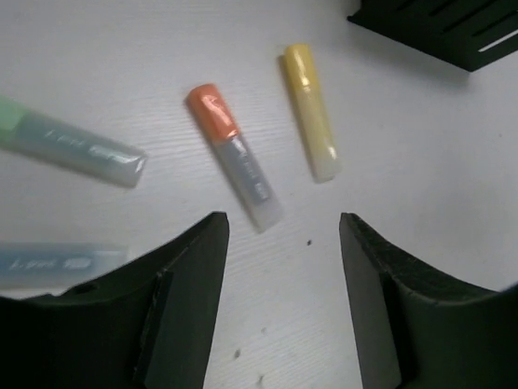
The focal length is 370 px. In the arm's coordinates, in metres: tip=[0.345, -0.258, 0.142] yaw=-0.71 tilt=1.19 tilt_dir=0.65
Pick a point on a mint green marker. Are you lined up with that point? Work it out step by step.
Mint green marker: pixel (66, 142)
Where the gripper would land if lowered vertically: (205, 243)
Error right in the image ≈ -0.093 m
Error up in the image ≈ 0.058 m
Image right, in the arm's axes = (cos(yaw), sin(yaw)) = (cos(-0.71), sin(-0.71)) = (0.758, -0.652)
Image up, in the arm's axes = (-sin(yaw), cos(yaw)) = (0.652, 0.758)
Move = error right * image right + error up * image up = -0.093 * (0.758, -0.652) + 0.058 * (0.652, 0.758) = (-0.033, 0.105) m
Target = tip + move = (0.345, -0.258) + (-0.033, 0.105) = (0.312, -0.153) m
Distance to move = sqrt((-0.033)^2 + 0.105^2) = 0.110 m
Lined up (within 0.02 m)? 0.110 >= 0.02, so no
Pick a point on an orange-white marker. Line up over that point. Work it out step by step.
Orange-white marker: pixel (234, 159)
Where the gripper would land if lowered vertically: (205, 243)
Error right in the image ≈ 0.015 m
Error up in the image ≈ 0.062 m
Image right, in the arm's axes = (cos(yaw), sin(yaw)) = (cos(-0.71), sin(-0.71)) = (0.758, -0.652)
Image up, in the arm's axes = (-sin(yaw), cos(yaw)) = (0.652, 0.758)
Move = error right * image right + error up * image up = 0.015 * (0.758, -0.652) + 0.062 * (0.652, 0.758) = (0.052, 0.037) m
Target = tip + move = (0.345, -0.258) + (0.052, 0.037) = (0.397, -0.221) m
Distance to move = sqrt(0.052^2 + 0.037^2) = 0.064 m
Already lined up (within 0.02 m)? 0.064 >= 0.02, so no
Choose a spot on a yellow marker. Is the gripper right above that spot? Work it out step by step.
Yellow marker: pixel (310, 112)
Where the gripper would land if lowered vertically: (205, 243)
Error right in the image ≈ 0.080 m
Error up in the image ≈ 0.111 m
Image right, in the arm's axes = (cos(yaw), sin(yaw)) = (cos(-0.71), sin(-0.71)) = (0.758, -0.652)
Image up, in the arm's axes = (-sin(yaw), cos(yaw)) = (0.652, 0.758)
Move = error right * image right + error up * image up = 0.080 * (0.758, -0.652) + 0.111 * (0.652, 0.758) = (0.133, 0.032) m
Target = tip + move = (0.345, -0.258) + (0.133, 0.032) = (0.478, -0.226) m
Distance to move = sqrt(0.133^2 + 0.032^2) = 0.137 m
Lined up (within 0.02 m)? 0.137 >= 0.02, so no
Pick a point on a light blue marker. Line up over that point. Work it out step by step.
Light blue marker: pixel (52, 261)
Where the gripper would land if lowered vertically: (205, 243)
Error right in the image ≈ -0.092 m
Error up in the image ≈ -0.014 m
Image right, in the arm's axes = (cos(yaw), sin(yaw)) = (cos(-0.71), sin(-0.71)) = (0.758, -0.652)
Image up, in the arm's axes = (-sin(yaw), cos(yaw)) = (0.652, 0.758)
Move = error right * image right + error up * image up = -0.092 * (0.758, -0.652) + (-0.014) * (0.652, 0.758) = (-0.079, 0.049) m
Target = tip + move = (0.345, -0.258) + (-0.079, 0.049) = (0.266, -0.209) m
Distance to move = sqrt((-0.079)^2 + 0.049^2) = 0.093 m
Already lined up (within 0.02 m)? 0.093 >= 0.02, so no
